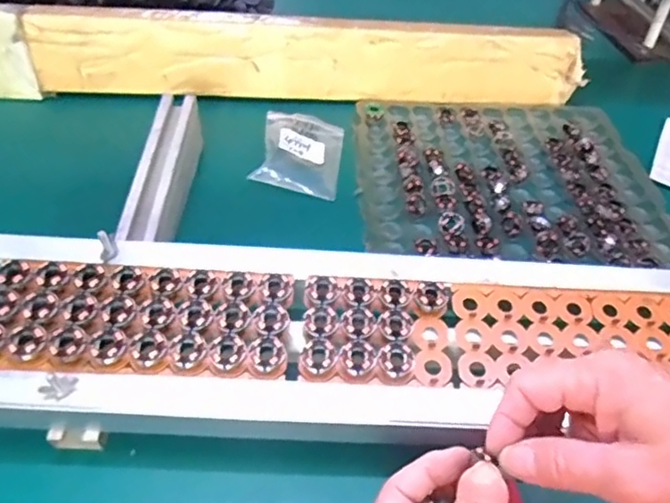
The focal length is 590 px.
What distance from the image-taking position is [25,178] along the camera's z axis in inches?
24.64

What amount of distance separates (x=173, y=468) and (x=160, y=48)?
46.8 centimetres

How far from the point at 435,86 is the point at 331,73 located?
0.126 m

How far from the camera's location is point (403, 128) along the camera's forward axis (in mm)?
669

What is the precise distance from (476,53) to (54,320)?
535 millimetres

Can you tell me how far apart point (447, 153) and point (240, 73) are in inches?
10.17

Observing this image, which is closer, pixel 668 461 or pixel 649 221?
pixel 668 461

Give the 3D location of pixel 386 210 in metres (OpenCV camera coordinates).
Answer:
(0.051, -0.040, 0.581)

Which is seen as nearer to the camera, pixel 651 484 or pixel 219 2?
pixel 651 484

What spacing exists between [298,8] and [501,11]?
394 mm

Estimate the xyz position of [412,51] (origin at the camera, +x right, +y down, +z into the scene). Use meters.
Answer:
(0.089, -0.231, 0.680)

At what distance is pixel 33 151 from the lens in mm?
650

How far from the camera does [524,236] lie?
22.01 inches

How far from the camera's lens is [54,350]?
381 mm

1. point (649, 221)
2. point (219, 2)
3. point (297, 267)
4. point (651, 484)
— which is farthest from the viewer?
point (219, 2)

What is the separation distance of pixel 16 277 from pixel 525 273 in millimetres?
361

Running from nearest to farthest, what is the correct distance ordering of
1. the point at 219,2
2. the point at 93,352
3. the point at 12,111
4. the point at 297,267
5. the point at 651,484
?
the point at 651,484 < the point at 93,352 < the point at 297,267 < the point at 12,111 < the point at 219,2

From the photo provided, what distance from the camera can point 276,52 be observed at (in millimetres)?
682

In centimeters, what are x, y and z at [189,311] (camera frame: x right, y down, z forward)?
(-9.7, 4.0, 40.0)

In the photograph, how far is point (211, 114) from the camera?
2.258 feet

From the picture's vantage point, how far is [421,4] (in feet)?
3.727

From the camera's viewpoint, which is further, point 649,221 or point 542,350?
point 649,221

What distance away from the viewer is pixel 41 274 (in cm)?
41.3
